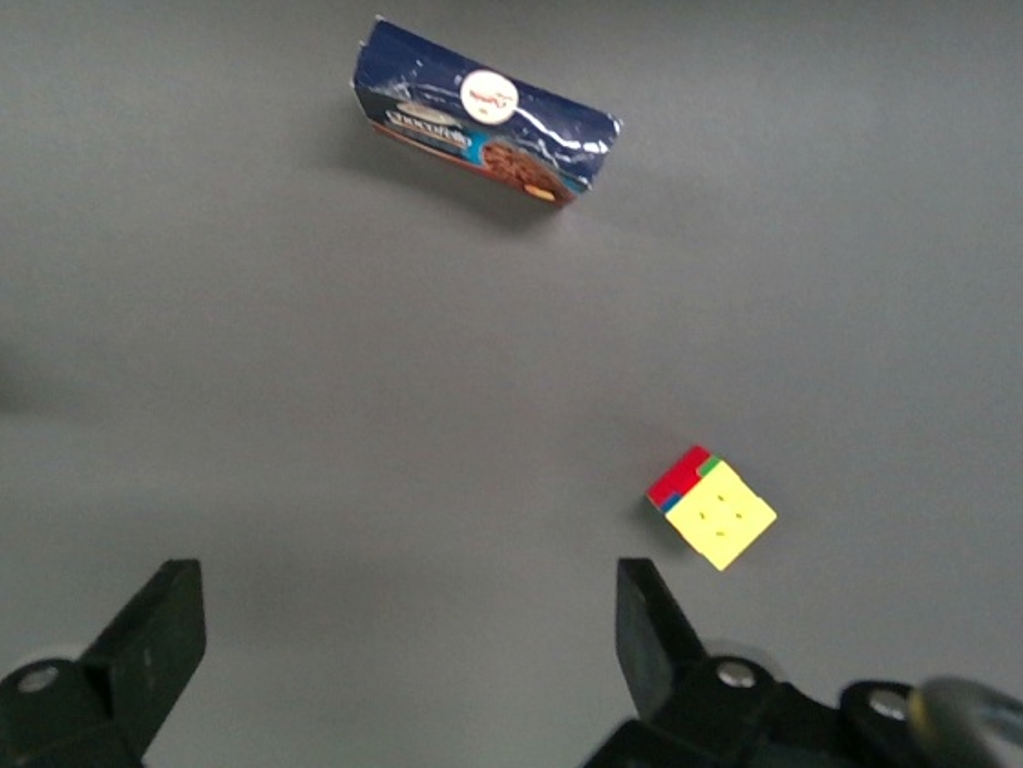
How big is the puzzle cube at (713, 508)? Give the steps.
Actual span ≈ 7.3 cm
Opposite edges: (673, 468), (749, 544)
Span in the image = √((749 - 673)² + (544 - 468)²) = 107 px
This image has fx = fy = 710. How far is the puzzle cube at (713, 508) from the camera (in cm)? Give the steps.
Distance = focal length · actual span / span in the image = 710 · 7.3 / 107 = 48.4 cm
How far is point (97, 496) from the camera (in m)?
0.55
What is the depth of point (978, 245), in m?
0.54
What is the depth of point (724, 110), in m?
0.53
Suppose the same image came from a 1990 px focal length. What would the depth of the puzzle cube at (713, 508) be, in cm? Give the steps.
Distance = focal length · actual span / span in the image = 1990 · 7.3 / 107 = 135.8 cm
